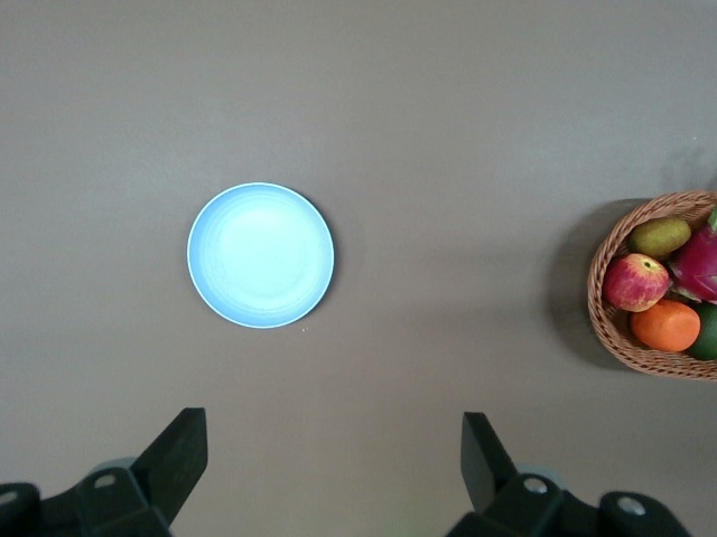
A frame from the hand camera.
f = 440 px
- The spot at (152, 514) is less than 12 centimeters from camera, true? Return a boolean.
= True
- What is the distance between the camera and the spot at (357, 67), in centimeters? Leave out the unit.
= 57.3
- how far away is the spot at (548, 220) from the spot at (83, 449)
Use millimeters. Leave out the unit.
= 763
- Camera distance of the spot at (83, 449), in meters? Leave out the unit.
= 0.650
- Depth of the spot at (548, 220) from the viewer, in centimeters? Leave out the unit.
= 60.5
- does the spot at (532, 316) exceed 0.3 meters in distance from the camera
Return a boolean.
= True
